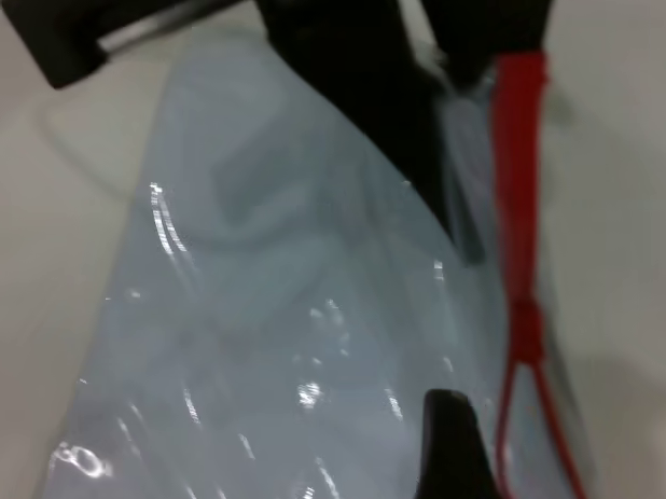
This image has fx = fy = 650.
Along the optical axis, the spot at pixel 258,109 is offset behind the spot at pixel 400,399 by 44 millimeters.
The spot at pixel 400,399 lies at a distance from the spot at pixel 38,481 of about 156 millimeters.
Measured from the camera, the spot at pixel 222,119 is 306 millimeters away.
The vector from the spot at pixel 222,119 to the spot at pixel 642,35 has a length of 193 millimeters.
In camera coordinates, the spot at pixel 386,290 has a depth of 271 millimeters.
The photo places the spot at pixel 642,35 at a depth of 299 millimeters.
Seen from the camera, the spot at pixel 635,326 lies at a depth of 269 millimeters.
